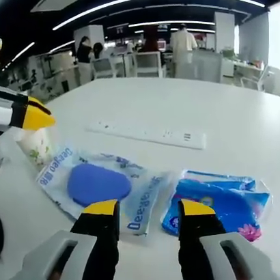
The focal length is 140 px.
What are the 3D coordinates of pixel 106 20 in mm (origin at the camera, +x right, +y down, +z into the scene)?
(-1383, -4654, 4126)

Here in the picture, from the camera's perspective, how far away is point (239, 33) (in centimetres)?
344.2

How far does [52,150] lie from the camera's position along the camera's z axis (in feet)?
0.881

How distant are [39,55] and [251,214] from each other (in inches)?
242.24

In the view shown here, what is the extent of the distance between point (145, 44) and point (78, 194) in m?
2.440

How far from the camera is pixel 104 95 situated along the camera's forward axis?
0.594 m

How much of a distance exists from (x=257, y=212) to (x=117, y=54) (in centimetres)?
357.1

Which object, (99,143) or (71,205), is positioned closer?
(71,205)

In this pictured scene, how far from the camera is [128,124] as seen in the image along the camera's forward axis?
361 mm

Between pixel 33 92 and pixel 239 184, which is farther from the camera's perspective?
pixel 33 92

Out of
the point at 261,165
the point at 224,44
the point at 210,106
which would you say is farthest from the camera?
the point at 224,44

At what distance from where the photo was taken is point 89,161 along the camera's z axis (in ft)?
0.826

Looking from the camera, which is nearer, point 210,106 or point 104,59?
point 210,106

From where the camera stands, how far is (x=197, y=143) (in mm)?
276

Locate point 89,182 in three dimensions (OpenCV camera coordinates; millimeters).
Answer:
(-77, 65, 207)

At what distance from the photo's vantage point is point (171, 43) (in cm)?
212.7

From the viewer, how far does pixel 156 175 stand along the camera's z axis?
0.670 feet

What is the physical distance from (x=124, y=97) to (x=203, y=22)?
5.898 meters

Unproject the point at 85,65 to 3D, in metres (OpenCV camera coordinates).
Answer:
(-1.328, -1.756, 2.952)

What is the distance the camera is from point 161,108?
0.430m

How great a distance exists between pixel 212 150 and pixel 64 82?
4956 mm

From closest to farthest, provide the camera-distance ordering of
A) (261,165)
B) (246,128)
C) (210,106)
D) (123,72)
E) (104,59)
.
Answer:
(261,165), (246,128), (210,106), (104,59), (123,72)

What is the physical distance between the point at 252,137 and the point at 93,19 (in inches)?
242.58
